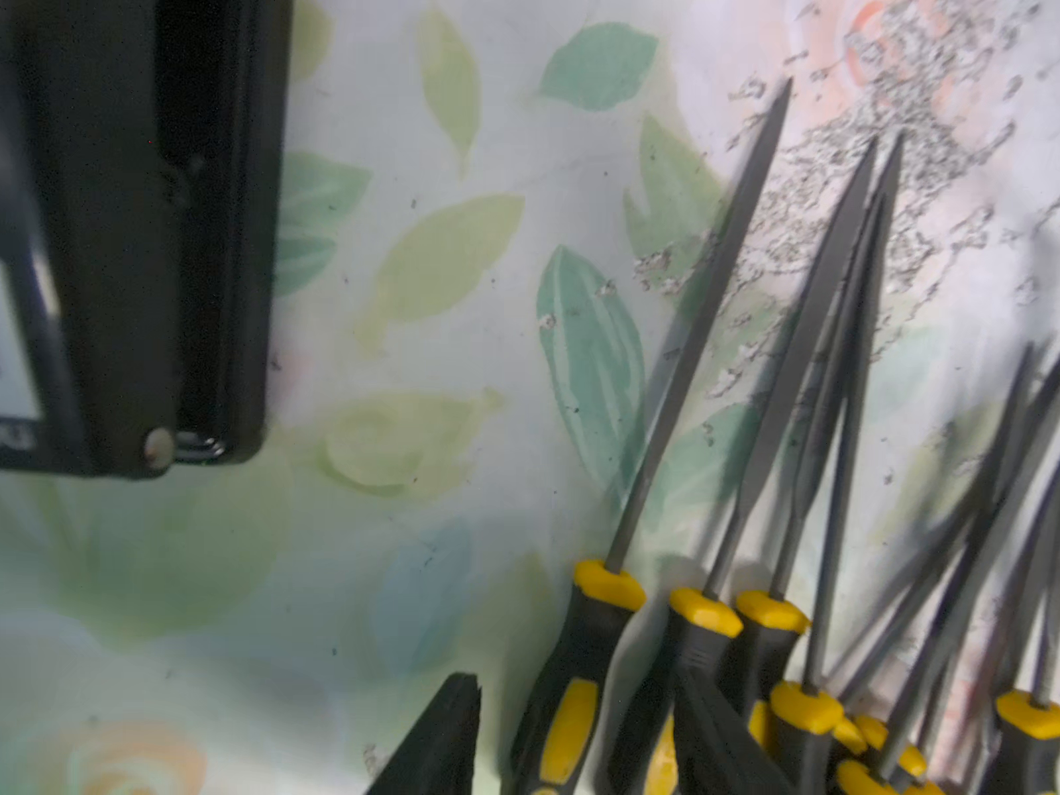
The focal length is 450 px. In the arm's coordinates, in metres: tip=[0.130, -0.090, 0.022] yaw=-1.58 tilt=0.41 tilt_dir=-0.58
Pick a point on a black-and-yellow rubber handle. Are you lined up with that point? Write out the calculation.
Black-and-yellow rubber handle: pixel (564, 702)
Where the gripper would land: (569, 646)
Error right in the picture ≈ -0.002 m
Error up in the picture ≈ -0.012 m
Picture right, in the arm's axes = (cos(yaw), sin(yaw)) = (cos(-1.58), sin(-1.58)) = (-0.009, -1.000)
Picture up, in the arm's axes = (-sin(yaw), cos(yaw)) = (1.000, -0.009)
Move = error right * picture right + error up * picture up = -0.002 * (-0.009, -1.000) + (-0.012) * (1.000, -0.009) = (-0.012, 0.002) m
Target = tip + move = (0.130, -0.090) + (-0.012, 0.002) = (0.118, -0.088) m
Distance to move = sqrt((-0.012)^2 + 0.002^2) = 0.012 m
Lined up (within 0.02 m)? 0.012 < 0.02, so yes
